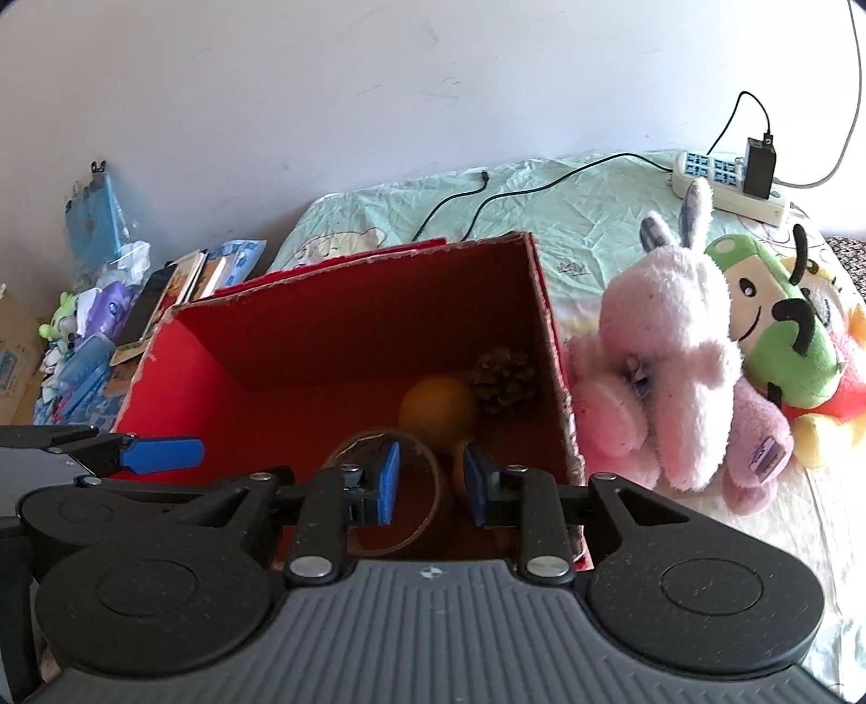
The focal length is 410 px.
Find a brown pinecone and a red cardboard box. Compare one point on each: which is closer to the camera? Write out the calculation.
Brown pinecone: at (503, 379), depth ~ 28.6 cm
Red cardboard box: at (299, 360), depth ~ 33.9 cm
Depths: 28.6 < 33.9
Closer to the camera: brown pinecone
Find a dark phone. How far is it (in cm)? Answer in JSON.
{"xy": [142, 309], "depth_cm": 53.0}
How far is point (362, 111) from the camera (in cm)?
52.6
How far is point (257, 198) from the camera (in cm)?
66.0
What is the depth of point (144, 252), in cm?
68.9
